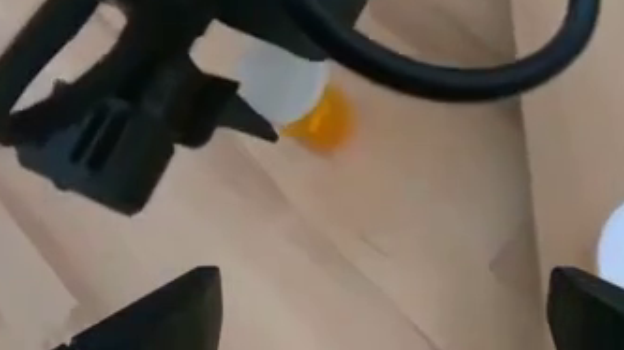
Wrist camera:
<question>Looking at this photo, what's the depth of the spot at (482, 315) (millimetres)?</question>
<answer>301</answer>
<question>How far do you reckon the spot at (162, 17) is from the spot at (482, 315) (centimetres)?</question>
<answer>20.8</answer>
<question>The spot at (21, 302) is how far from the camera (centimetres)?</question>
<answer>39.3</answer>
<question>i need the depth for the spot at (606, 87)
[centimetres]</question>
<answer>26.2</answer>
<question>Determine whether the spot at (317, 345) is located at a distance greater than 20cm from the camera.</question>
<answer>yep</answer>
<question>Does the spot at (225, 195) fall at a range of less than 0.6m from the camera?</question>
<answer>yep</answer>
